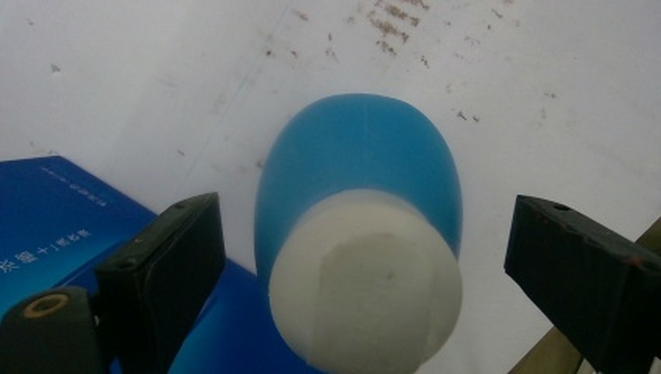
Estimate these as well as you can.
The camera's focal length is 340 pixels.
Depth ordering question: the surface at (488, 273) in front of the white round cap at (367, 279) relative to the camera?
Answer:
no
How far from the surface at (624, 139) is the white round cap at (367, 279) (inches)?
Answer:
11.2
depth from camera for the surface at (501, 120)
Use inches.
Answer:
9.3
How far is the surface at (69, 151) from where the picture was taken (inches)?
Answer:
9.5
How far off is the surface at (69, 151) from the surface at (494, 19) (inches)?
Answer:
12.2
